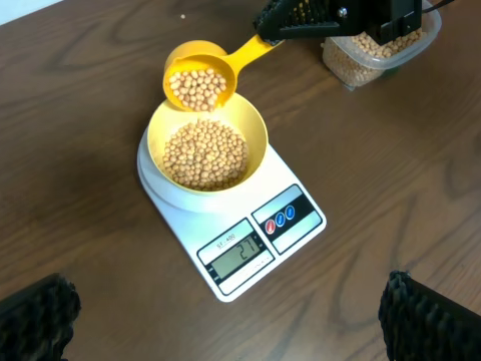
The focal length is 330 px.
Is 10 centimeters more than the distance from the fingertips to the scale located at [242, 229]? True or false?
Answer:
False
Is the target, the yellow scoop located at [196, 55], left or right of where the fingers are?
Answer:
left
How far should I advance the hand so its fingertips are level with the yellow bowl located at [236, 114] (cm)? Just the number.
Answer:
28.5
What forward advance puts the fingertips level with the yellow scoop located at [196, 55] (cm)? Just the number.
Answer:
21.6
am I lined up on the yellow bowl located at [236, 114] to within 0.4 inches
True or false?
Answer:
False
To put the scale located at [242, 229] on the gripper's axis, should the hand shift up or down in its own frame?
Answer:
down
